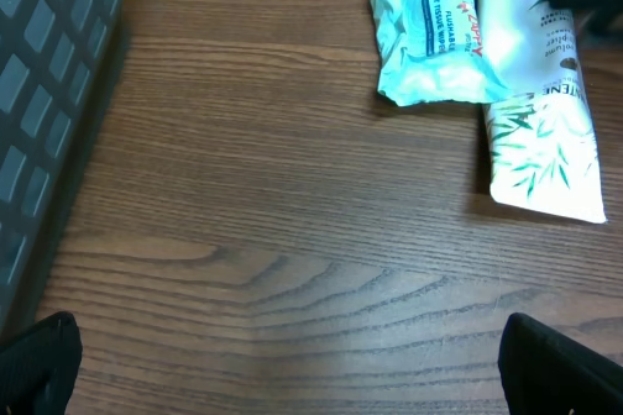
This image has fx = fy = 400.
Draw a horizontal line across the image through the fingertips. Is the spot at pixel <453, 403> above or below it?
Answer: below
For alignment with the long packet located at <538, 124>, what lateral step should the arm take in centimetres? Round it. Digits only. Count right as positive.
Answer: +14
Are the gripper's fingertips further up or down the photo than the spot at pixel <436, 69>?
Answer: down
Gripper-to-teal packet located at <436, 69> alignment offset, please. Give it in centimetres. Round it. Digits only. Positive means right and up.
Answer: (+9, +3)
